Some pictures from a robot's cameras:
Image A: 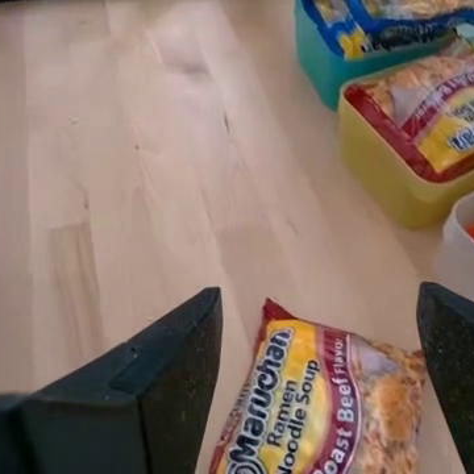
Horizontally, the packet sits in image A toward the right.
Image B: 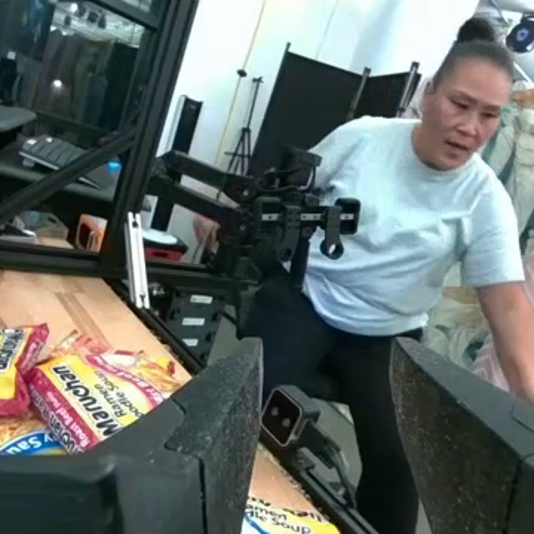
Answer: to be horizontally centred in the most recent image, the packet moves right.
